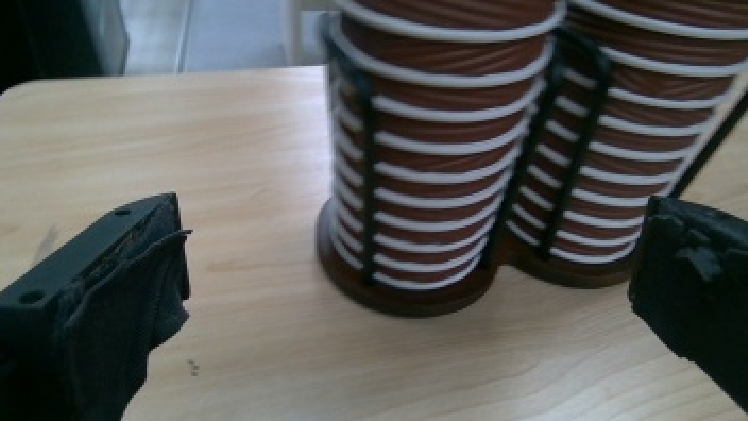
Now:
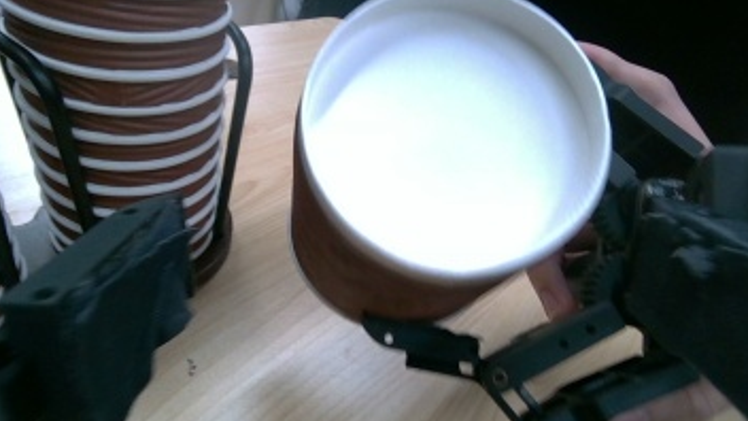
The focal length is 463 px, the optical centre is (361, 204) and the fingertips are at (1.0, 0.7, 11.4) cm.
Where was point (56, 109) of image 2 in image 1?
[599, 97]
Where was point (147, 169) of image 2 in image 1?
[640, 159]
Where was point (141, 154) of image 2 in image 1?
[643, 144]
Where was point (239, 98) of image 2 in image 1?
[736, 111]
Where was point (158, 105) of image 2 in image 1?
[684, 100]
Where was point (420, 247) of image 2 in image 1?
out of view
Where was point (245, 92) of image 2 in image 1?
[747, 104]
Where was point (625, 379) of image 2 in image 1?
out of view
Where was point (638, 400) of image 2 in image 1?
out of view
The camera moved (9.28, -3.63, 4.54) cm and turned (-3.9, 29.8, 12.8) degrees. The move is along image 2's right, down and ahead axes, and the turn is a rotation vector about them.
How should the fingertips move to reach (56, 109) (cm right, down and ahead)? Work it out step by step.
In image 1: (599, 97)
Lens distortion: small
With the camera's turn undone = (599, 97) rotated by (3.9, -29.8, -12.8) degrees = (314, 55)
Disparity in x = 314 − 56 = 258 px
Pixels from centre = 314 − 361 = -47 px
Depth = (focal length × move right − pixels from centre × move ahead) ÷ disparity = (463 × 9.28 − (-47) × 4.54) ÷ 258 = (4296.64 − (-213.38)) ÷ 258 = 4510.02 ÷ 258 = 17.5 cm
Right of the camera ≈ -11.7 cm
Down from the camera ≈ -3.6 cm
From the fingertips = (right, down, depth) − fingertips = (-11.7, -3.6, 17.5) − (1.0, 0.7, 11.4) = (-12.7, -4.3, 6.1) cm
Would the fingertips close on that exact spot? no
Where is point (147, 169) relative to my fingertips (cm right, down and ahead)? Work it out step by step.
In image 1: (640, 159)
Lens distortion: small
With the camera's turn undone = (640, 159) rotated by (3.9, -29.8, -12.8) degrees = (357, 107)
Disparity in x = 357 − 147 = 210 px
Pixels from centre = 357 − 361 = -4 px
Depth = (focal length × move right − pixels from centre × move ahead) ÷ disparity = (463 × 9.28 − (-4) × 4.54) ÷ 210 = (4296.64 − (-18.16)) ÷ 210 = 4314.8 ÷ 210 = 20.5 cm
Right of the camera = (x − centre x) × depth ÷ focal length = (147 − 361) × 20.5 ÷ 463 = -9.5 cm
Down from the camera = (y − centre y) × depth ÷ focal length = (169 − 204) × 20.5 ÷ 463 = -1.5 cm
From the fingertips = (right, down, depth) − fingertips = (-9.5, -1.5, 20.5) − (1.0, 0.7, 11.4) = (-10.5, -2.2, 9.1) cm
Would the fingertips close on that exact spot? no
